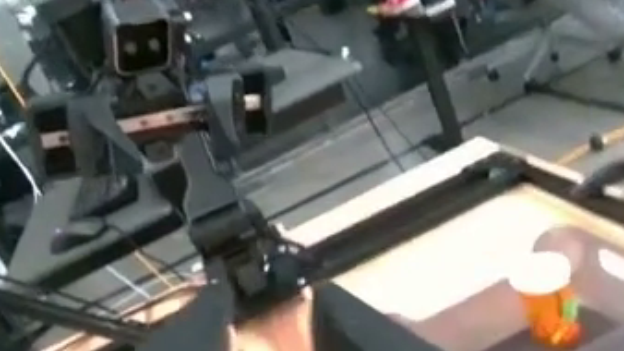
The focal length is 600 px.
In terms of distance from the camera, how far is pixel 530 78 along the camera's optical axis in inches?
139.74

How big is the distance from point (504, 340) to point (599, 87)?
2920 millimetres

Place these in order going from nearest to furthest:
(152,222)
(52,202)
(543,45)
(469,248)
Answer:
(469,248), (152,222), (52,202), (543,45)

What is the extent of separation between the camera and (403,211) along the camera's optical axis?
83.4 centimetres

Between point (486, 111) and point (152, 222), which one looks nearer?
point (152, 222)

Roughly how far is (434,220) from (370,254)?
0.306 feet

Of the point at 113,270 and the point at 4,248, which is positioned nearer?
the point at 113,270

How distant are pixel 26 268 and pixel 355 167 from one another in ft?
8.045

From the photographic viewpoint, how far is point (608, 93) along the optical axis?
10.002 feet

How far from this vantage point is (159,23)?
46.5cm

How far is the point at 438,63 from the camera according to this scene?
3022 millimetres

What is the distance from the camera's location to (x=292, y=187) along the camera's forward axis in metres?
3.439

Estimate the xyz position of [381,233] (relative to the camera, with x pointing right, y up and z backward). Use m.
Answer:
(0.088, -0.077, -0.806)

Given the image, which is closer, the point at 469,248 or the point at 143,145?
the point at 143,145

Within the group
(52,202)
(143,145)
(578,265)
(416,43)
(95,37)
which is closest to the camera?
(143,145)

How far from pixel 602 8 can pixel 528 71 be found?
1.993ft

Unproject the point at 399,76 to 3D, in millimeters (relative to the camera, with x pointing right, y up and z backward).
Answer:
(529, 614, -3890)

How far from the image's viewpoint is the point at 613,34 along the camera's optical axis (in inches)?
122.90

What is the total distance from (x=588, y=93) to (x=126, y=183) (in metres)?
2.619

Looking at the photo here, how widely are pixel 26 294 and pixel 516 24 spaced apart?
3.838 m

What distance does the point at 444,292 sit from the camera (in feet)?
2.182

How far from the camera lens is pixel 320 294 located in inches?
3.94

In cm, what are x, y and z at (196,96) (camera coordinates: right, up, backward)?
(-9.2, 6.2, -46.8)
